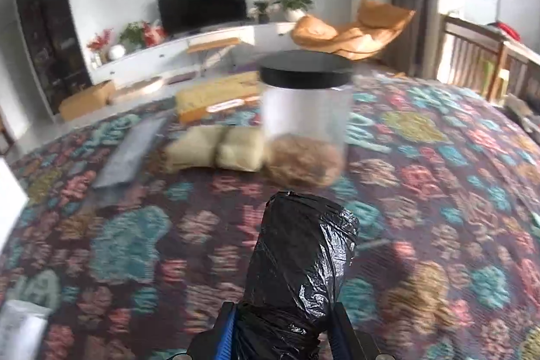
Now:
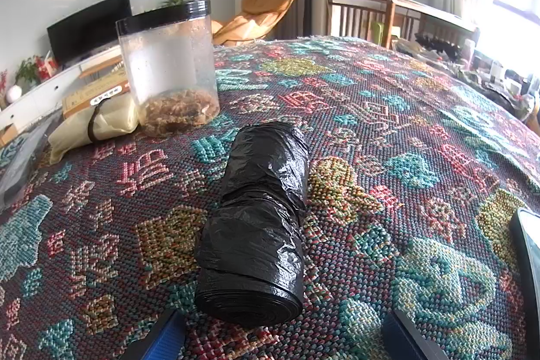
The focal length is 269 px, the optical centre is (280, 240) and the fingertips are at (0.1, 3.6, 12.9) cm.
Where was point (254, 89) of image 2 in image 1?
[375, 150]
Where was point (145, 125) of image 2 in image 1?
[270, 168]
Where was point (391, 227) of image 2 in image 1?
[456, 345]
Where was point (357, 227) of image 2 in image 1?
[431, 338]
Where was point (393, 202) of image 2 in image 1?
[466, 319]
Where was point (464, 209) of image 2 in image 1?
[517, 334]
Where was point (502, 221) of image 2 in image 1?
out of view
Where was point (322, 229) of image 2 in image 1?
[407, 334]
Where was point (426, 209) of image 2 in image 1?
[487, 330]
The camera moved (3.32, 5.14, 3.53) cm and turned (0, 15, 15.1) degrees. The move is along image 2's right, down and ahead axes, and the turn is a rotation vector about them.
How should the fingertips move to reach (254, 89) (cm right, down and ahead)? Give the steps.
Match in image 1: (375, 150)
Lens distortion: too large to triangulate
Estimated depth: about 27.2 cm
Right of the camera: about -2.9 cm
Down from the camera: about -17.3 cm
Offset = (right, down, depth) - fingertips = (-2.9, -17.3, 27.2) - (0.1, 3.6, 12.9) = (-3.0, -20.9, 14.3) cm
If I closed now, would that point be between the fingertips? no
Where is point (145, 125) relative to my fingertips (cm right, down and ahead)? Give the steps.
Match in image 1: (270, 168)
Lens distortion: too large to triangulate
Estimated depth: about 21.1 cm
Right of the camera: about -12.6 cm
Down from the camera: about -10.7 cm
Offset = (right, down, depth) - fingertips = (-12.6, -10.7, 21.1) - (0.1, 3.6, 12.9) = (-12.7, -14.3, 8.2) cm
If I closed now, would that point be between the fingertips? no
